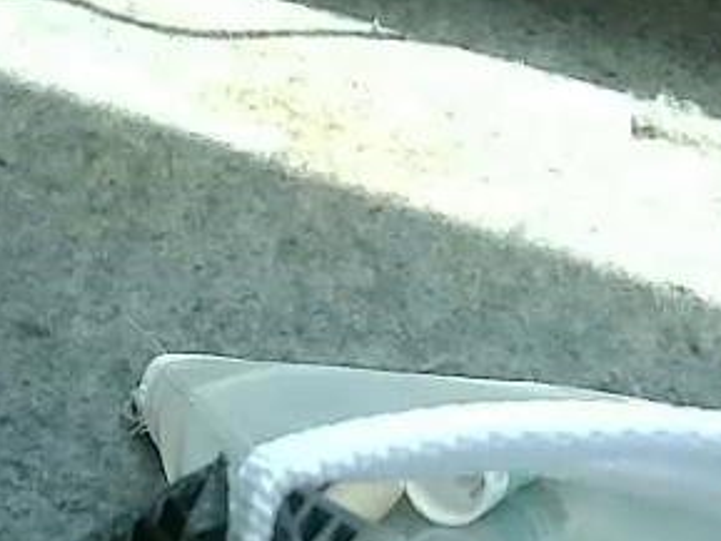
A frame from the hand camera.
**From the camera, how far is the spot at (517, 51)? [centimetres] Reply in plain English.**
Roughly 38.7 centimeters.

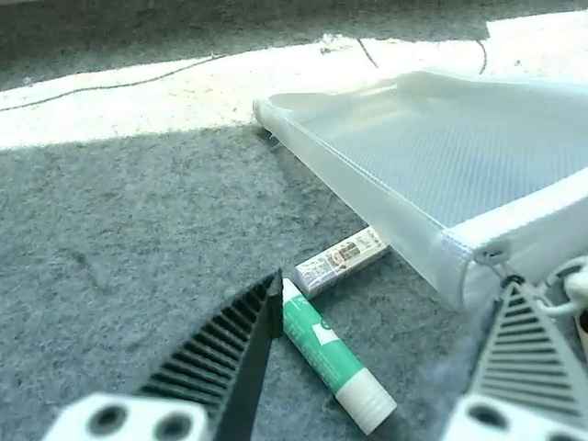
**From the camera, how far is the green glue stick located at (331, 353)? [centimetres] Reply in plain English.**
Roughly 19.5 centimeters.

